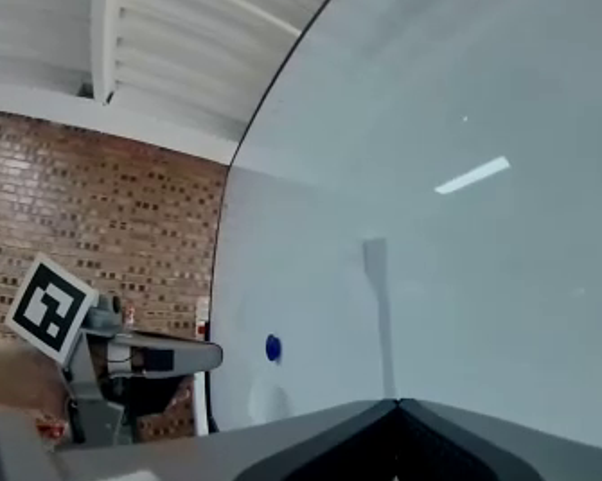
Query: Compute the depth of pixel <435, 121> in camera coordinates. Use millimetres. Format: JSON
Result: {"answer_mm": 127}
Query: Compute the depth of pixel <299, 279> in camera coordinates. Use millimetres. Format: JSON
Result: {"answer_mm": 257}
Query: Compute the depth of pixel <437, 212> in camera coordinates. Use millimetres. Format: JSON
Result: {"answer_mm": 117}
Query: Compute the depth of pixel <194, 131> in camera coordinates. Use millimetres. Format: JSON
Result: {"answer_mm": 2211}
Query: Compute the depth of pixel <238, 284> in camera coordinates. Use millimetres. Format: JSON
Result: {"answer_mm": 520}
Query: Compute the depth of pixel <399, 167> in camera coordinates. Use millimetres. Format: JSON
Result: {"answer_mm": 148}
